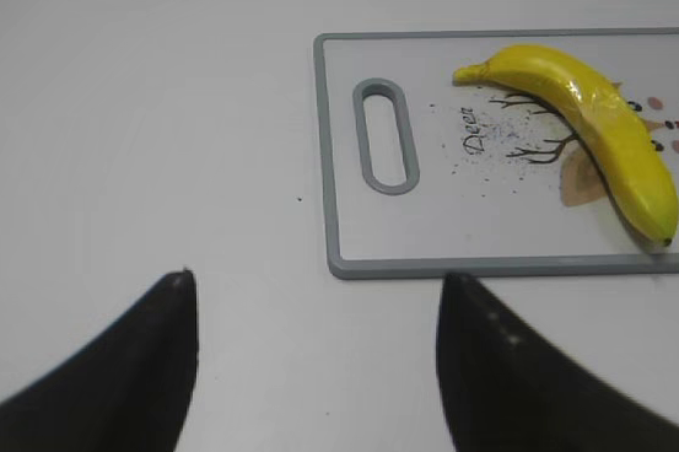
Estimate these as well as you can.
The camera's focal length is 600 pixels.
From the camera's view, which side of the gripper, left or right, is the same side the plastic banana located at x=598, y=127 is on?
Right
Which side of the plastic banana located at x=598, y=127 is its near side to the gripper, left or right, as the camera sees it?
Left
